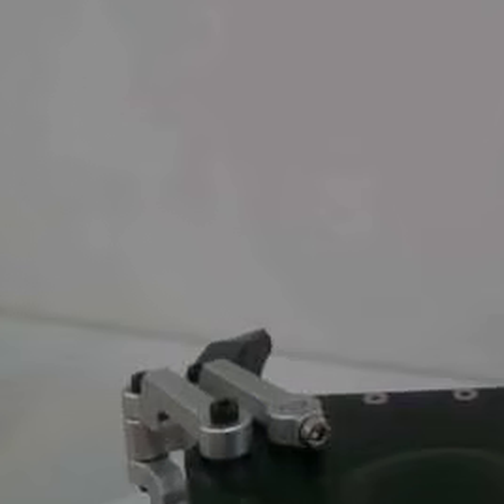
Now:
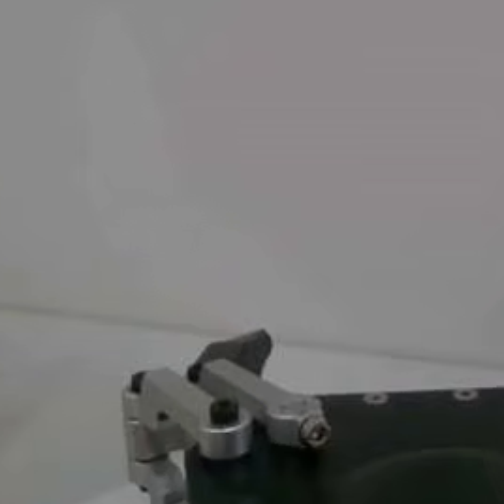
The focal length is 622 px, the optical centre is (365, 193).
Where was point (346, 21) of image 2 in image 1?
[340, 34]
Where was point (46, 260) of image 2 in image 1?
[29, 265]
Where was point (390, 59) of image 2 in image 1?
[382, 72]
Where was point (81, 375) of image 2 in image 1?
[63, 384]
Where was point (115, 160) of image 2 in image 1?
[102, 166]
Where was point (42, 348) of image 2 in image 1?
[23, 356]
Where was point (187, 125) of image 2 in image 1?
[176, 132]
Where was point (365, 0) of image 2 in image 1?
[359, 13]
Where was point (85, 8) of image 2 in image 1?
[76, 12]
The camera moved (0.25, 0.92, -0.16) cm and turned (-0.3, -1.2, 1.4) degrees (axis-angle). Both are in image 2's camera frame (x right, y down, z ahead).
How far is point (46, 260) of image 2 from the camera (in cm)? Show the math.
In image 1: (29, 265)
Lens distortion: small
Without the rotation = (29, 265) rotated by (0.3, 1.2, -1.4) degrees = (48, 269)
Parallax in y = 269 - 260 = 9 px, too small to triangulate
Estimated depth ≈ 61.3 cm
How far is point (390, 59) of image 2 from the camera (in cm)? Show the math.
In image 1: (382, 72)
Lens distortion: small
Without the rotation = (382, 72) rotated by (0.3, 1.2, -1.4) degrees = (392, 68)
Parallax in y = 68 - 59 = 9 px, too small to triangulate
Estimated depth ≈ 53.8 cm
